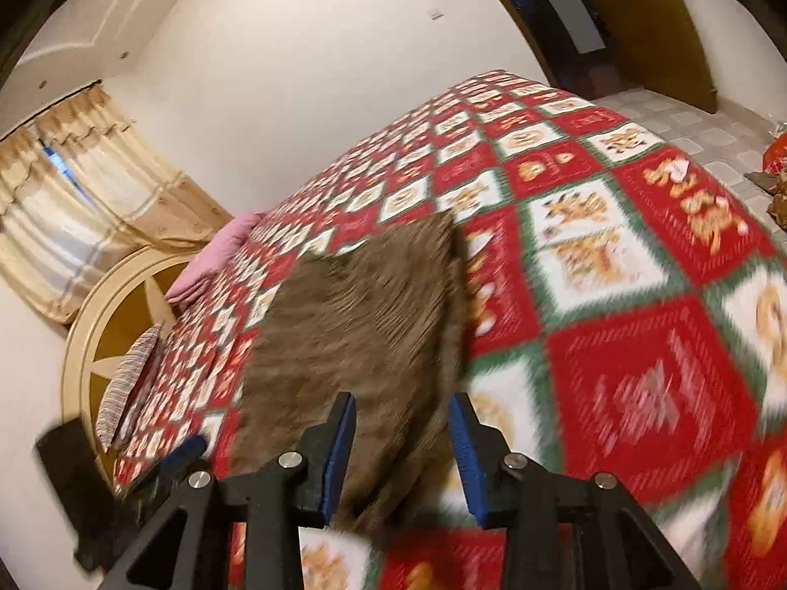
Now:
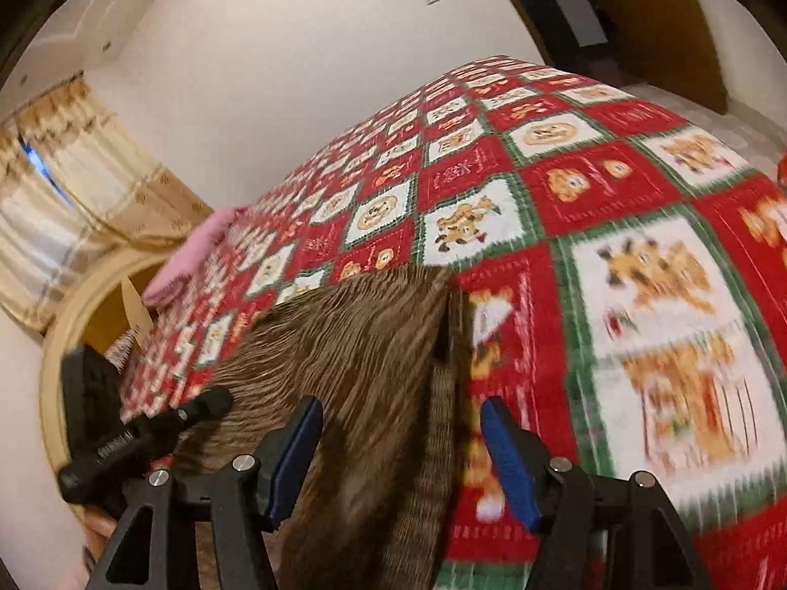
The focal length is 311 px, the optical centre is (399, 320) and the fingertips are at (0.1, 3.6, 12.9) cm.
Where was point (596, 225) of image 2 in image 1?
[546, 190]
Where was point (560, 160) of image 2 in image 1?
[528, 156]
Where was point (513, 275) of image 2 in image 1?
[494, 221]
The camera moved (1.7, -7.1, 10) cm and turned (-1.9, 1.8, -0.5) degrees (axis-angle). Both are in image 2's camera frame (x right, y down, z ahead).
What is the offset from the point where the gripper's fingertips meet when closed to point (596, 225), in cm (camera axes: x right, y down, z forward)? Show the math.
Same point in image 1: (546, 190)
Lens distortion: noticeable, but triangulation still works here
Without the rotation = (546, 190) rotated by (1.9, -1.8, 0.5) degrees = (537, 181)
Shift in x = 537 - 596 = -59 px
Pixels from centre = 537 - 399 = 138 px
Depth = (focal length · move right - pixels from centre · move ahead) / shift = (311 · 1.7 - 138 · 10) / (-59) = (528.7 - 1380) / (-59) = -851.3 / (-59) = 14.4 cm
Right of the camera ≈ 11.2 cm
Down from the camera ≈ -5.4 cm
From the fingertips = (right, down, depth) - fingertips = (11.2, -5.4, 14.4) - (0.1, 3.6, 12.9) = (11.1, -9.0, 1.5) cm
Between the fingers? no
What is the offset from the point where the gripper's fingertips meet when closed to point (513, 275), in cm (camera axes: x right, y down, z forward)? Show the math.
Same point in image 1: (494, 221)
Lens distortion: too large to triangulate
Depth by eye ≈ 15.3 cm
Right of the camera ≈ 5.9 cm
Down from the camera ≈ -2.4 cm
From the fingertips = (right, down, depth) - fingertips = (5.9, -2.4, 15.3) - (0.1, 3.6, 12.9) = (5.8, -6.0, 2.4) cm
Between the fingers? no
